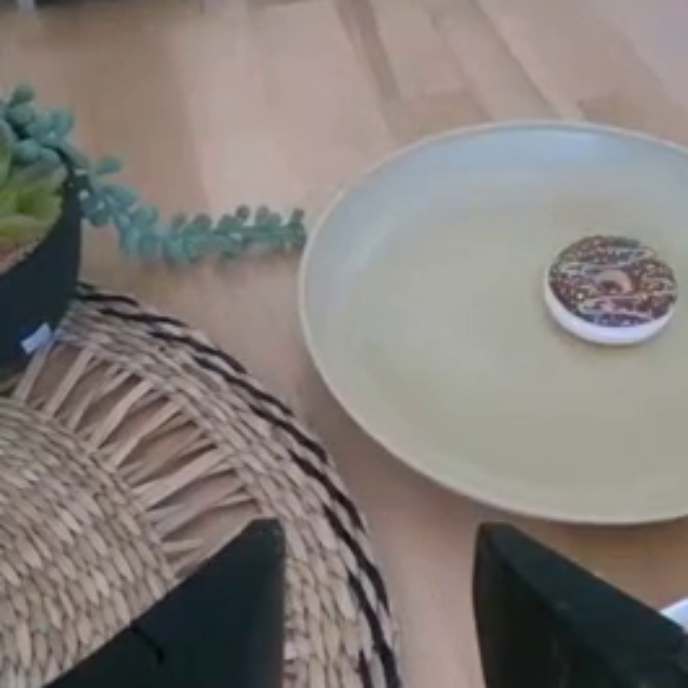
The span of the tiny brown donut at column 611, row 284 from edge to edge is 1.9 inches.
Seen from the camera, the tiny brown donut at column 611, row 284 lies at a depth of 12.6 inches.
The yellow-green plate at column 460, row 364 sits 12.5 inches from the camera.
